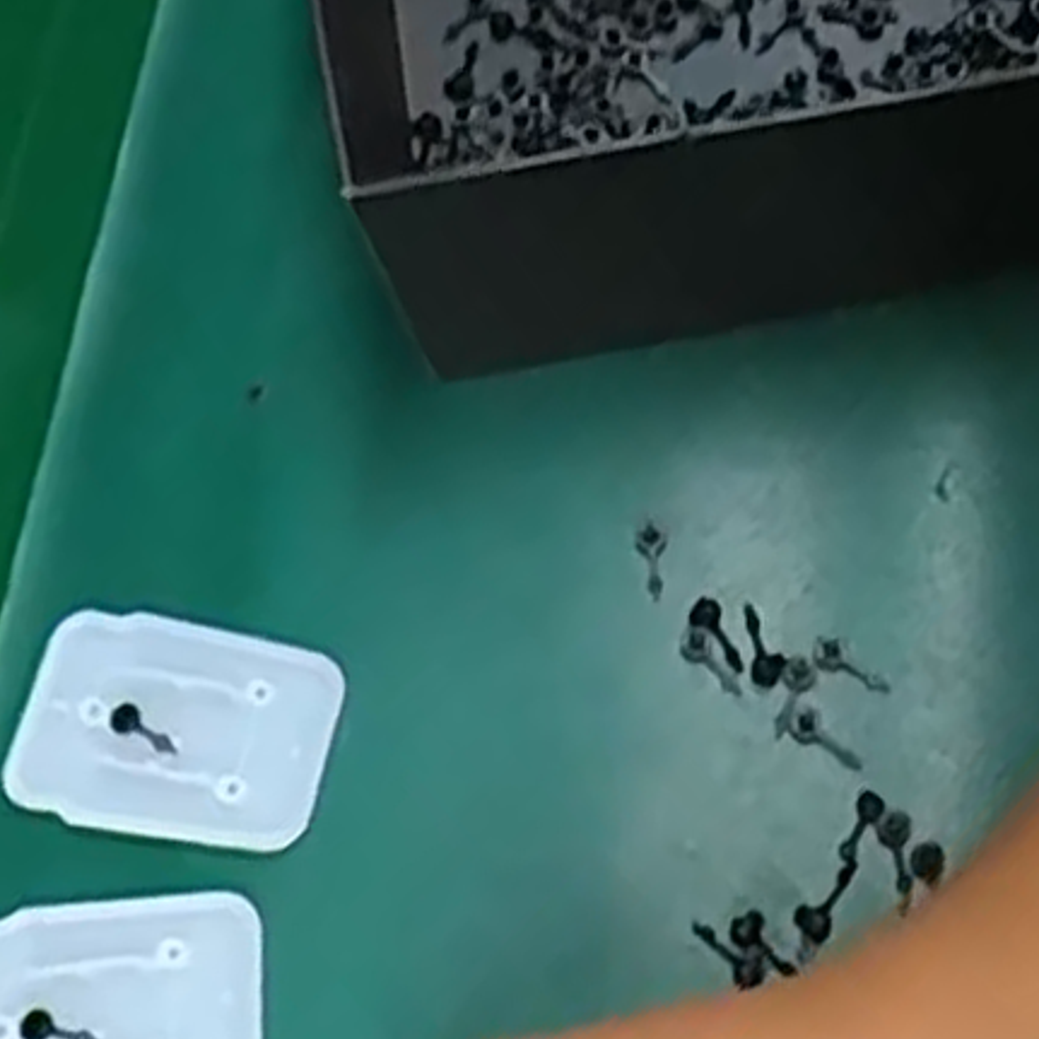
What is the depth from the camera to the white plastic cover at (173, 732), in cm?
34.4
